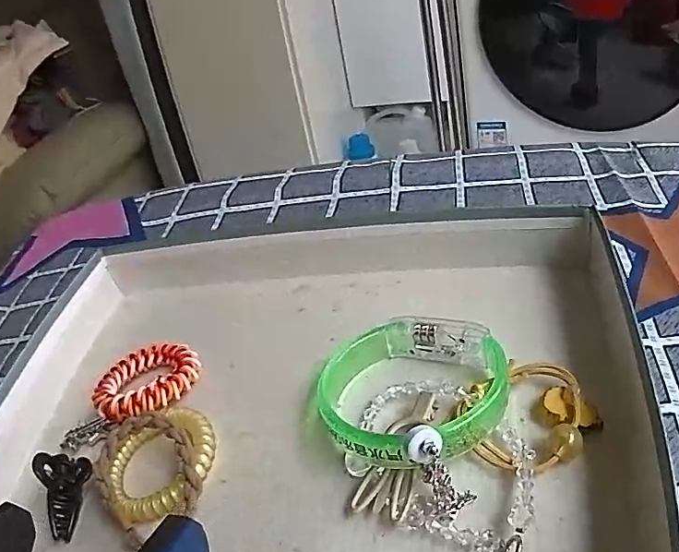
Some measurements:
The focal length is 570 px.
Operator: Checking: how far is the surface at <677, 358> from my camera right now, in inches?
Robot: ~8.3 inches
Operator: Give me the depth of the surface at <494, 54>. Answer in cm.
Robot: ~110.1 centimetres
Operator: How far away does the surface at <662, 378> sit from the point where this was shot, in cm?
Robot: ~20.4 centimetres
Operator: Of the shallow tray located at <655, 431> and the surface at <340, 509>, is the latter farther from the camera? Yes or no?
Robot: Yes
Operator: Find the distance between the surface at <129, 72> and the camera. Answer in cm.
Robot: ~104.7 centimetres
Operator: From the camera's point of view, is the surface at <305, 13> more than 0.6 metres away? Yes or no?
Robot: Yes
